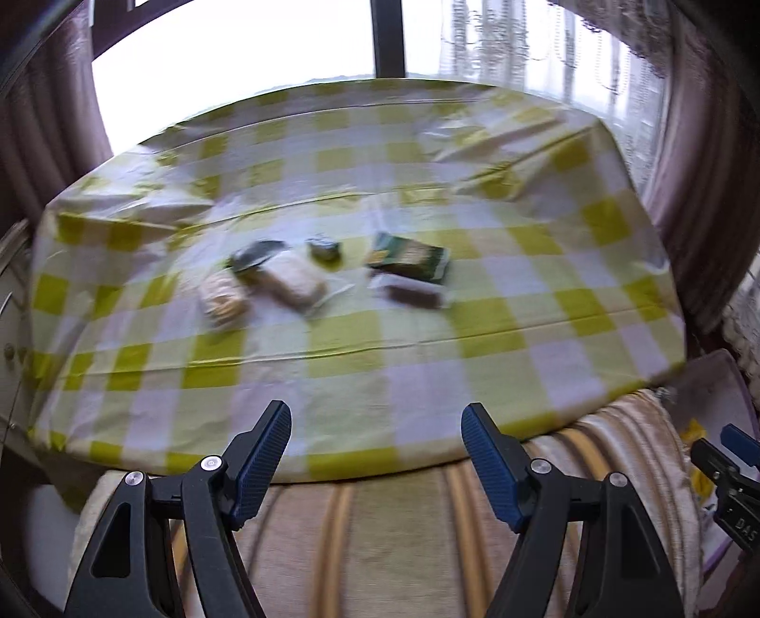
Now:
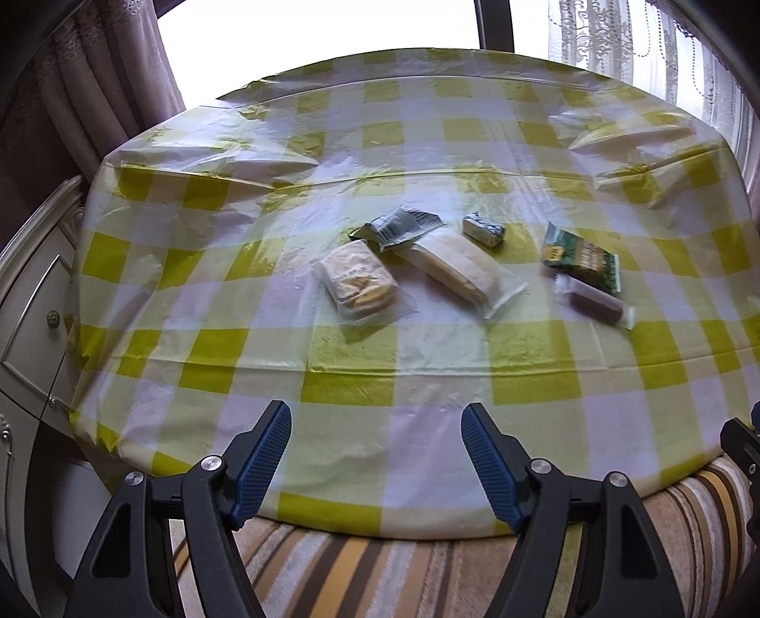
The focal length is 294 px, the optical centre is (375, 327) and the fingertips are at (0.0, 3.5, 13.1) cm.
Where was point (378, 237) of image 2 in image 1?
[236, 265]
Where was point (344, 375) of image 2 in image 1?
[208, 367]
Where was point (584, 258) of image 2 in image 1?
[407, 256]
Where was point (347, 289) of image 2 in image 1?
[211, 306]
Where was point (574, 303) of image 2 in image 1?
[393, 294]
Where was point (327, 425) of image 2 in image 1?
[196, 403]
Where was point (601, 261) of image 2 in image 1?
[425, 256]
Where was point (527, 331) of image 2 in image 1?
[343, 321]
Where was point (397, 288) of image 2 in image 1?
[246, 301]
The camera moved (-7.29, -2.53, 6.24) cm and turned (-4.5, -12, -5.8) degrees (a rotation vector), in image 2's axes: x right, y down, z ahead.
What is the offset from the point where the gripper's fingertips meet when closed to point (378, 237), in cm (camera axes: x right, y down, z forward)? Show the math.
Match in image 1: (236, 265)
Lens distortion: too large to triangulate
Estimated depth ≈ 21.1 cm
Right of the camera ≈ 0.2 cm
Down from the camera ≈ -6.7 cm
Offset = (right, down, depth) − fingertips = (0.2, -6.7, 21.1) − (0.0, 3.5, 13.1) = (0.2, -10.2, 8.0) cm
Between the fingers? no
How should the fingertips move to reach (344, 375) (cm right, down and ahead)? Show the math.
Match in image 1: (208, 367)
Lens distortion: too large to triangulate
Estimated depth ≈ 17.5 cm
Right of the camera = (x − centre x) × depth / focal length = (344 − 375) × 17.5 / 294 = -1.8 cm
Down from the camera = (y − centre y) × depth / focal length = (375 − 327) × 17.5 / 294 = 2.9 cm
Offset = (right, down, depth) − fingertips = (-1.8, 2.9, 17.5) − (0.0, 3.5, 13.1) = (-1.8, -0.6, 4.4) cm
Between the fingers? no
